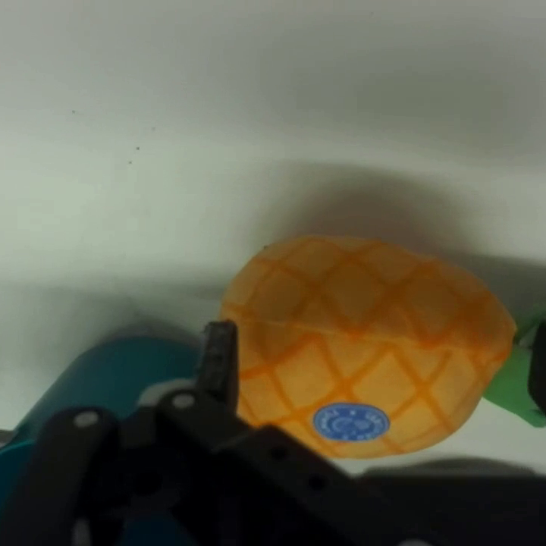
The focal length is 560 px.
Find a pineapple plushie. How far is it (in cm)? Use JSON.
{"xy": [378, 331], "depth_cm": 16.6}
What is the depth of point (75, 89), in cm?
22.4
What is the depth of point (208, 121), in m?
0.222
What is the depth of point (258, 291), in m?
0.180
